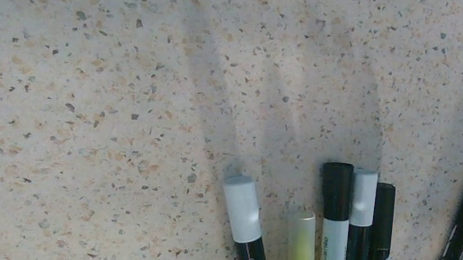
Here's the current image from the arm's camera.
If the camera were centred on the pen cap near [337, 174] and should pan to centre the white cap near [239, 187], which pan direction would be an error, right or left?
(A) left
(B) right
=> (B) right
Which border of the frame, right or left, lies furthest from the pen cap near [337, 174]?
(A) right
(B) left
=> (B) left
